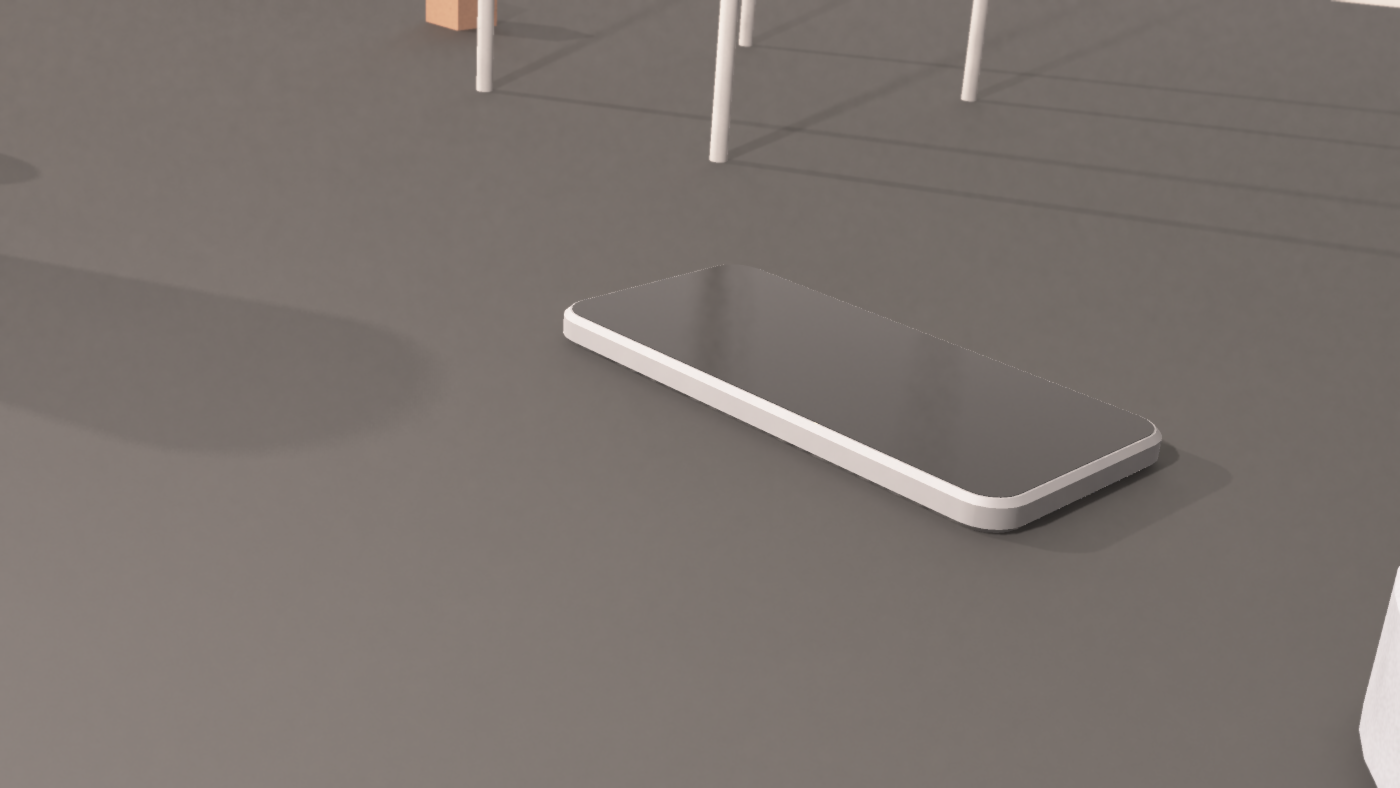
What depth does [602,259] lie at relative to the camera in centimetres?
51.1

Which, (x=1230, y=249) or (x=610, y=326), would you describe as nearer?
(x=610, y=326)

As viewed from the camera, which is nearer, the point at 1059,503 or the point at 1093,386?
the point at 1059,503

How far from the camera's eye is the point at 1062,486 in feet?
1.222

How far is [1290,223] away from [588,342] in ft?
0.923

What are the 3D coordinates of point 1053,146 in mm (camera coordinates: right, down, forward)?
(137, -96, 671)

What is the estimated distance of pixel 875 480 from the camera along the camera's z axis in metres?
0.380

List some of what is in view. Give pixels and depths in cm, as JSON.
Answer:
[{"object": "phone", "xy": [869, 394], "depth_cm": 40.9}]

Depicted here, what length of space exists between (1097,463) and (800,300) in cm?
11.0

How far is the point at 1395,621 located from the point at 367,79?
509 mm

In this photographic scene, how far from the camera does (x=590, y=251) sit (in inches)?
20.36

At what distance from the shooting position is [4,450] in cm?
36.9

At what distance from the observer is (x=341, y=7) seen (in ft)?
2.708

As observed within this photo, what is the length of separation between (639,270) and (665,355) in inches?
3.38

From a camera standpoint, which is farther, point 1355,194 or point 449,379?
point 1355,194

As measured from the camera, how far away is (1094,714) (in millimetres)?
303

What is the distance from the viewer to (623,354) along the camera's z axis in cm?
43.2

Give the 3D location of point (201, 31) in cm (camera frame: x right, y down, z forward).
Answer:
(-21.7, -15.8, 75.7)
